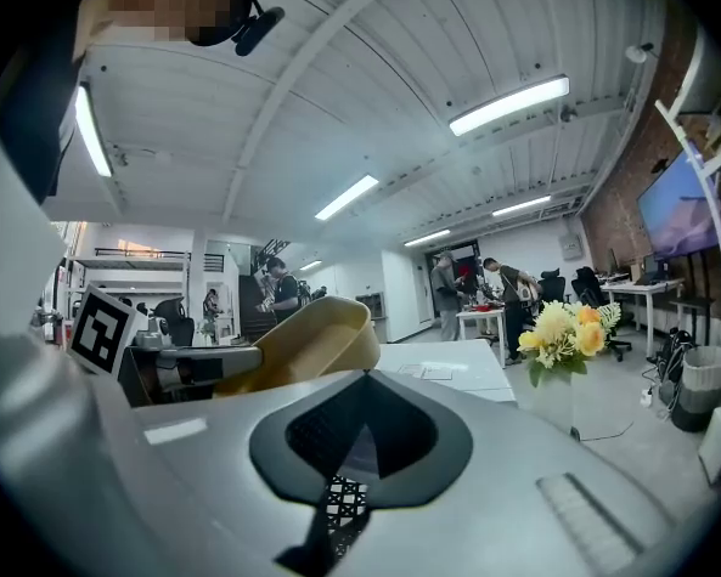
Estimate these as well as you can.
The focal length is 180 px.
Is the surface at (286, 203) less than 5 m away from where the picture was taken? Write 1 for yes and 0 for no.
1

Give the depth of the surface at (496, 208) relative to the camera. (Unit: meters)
3.15

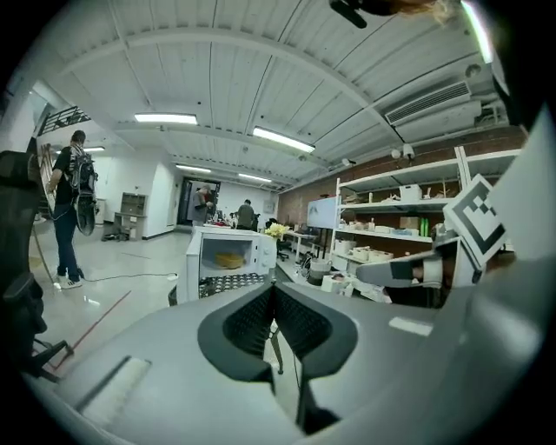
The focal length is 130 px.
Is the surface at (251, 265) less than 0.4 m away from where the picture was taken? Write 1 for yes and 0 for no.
0

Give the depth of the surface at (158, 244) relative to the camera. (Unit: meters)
2.88

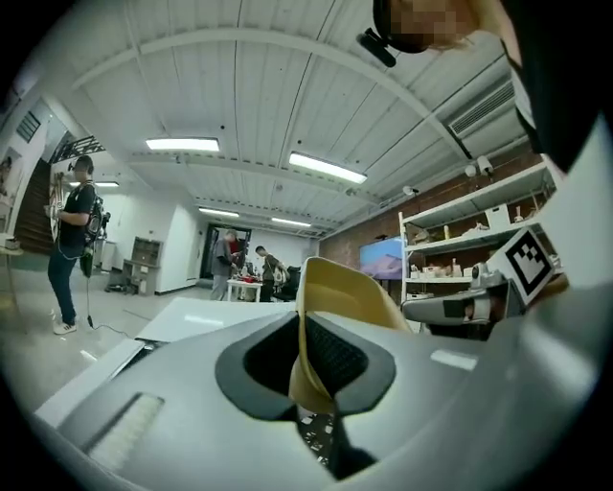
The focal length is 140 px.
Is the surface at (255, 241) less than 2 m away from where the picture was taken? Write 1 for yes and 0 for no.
0

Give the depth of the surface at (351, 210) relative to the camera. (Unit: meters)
4.06

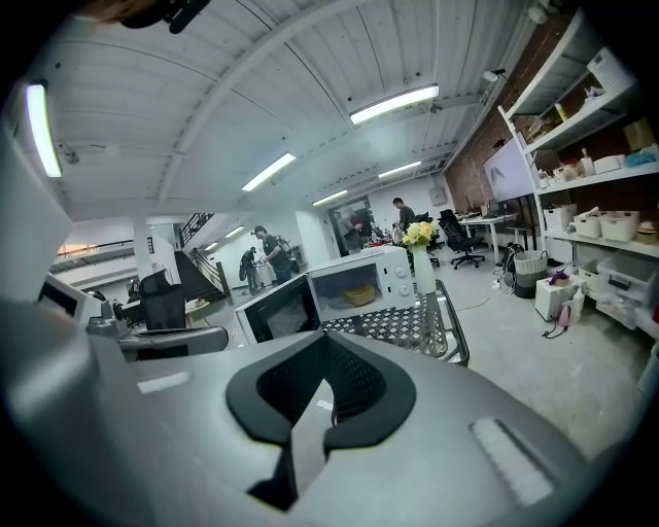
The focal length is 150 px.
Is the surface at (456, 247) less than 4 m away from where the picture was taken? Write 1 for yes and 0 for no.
1

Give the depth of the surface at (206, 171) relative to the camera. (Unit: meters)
2.11

